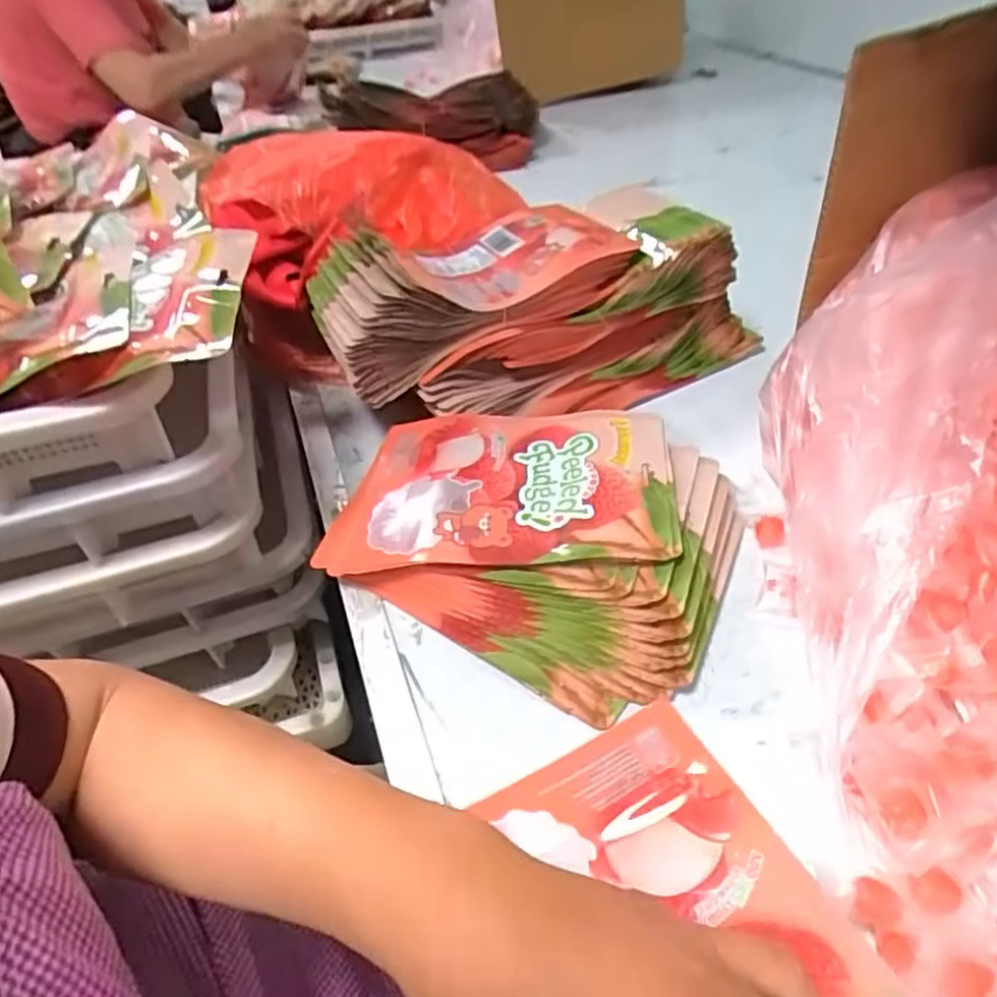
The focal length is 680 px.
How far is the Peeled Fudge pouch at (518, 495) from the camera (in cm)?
49.2
